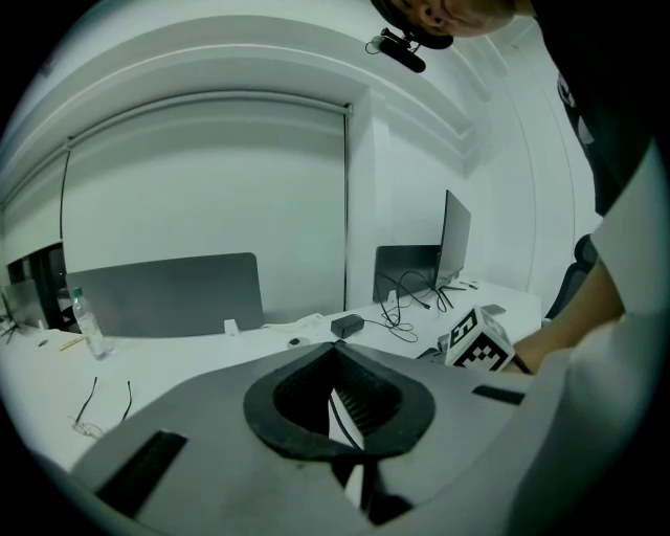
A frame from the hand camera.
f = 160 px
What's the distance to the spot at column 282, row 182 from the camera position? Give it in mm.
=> 652
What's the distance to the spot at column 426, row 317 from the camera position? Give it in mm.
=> 543
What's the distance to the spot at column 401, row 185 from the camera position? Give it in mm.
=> 704
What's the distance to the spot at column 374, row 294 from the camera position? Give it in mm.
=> 639
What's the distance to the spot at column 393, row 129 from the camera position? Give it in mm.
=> 624
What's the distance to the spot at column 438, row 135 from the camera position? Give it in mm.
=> 778
